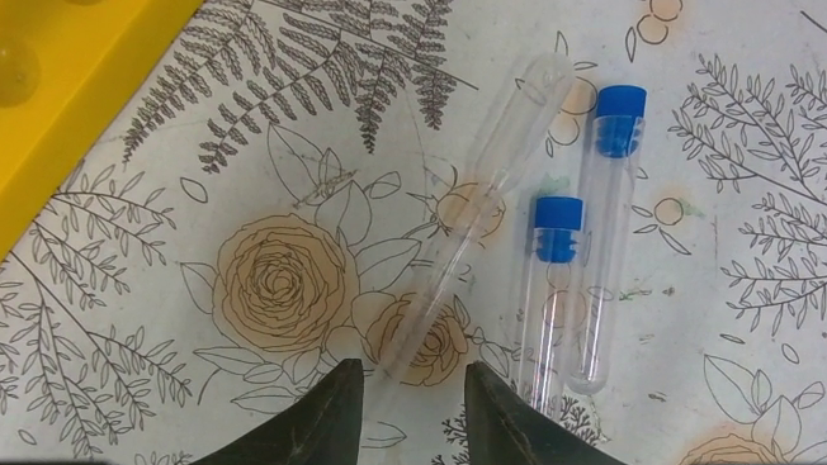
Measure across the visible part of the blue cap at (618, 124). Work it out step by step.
True size ≈ 1.9 cm
Edge pixels: (614, 157), (623, 85)
Size in the image = √((623 - 614)² + (157 - 85)²) = 73 px
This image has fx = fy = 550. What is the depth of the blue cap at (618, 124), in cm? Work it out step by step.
Depth = focal length · true size / size in the image = 550 · 1.9 / 73 = 14.3 cm
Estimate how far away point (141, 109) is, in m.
0.149
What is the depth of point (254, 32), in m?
0.149
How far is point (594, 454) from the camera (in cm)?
8.5
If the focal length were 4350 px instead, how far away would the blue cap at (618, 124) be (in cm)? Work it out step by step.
Depth = focal length · true size / size in the image = 4350 · 1.9 / 73 = 113.2 cm
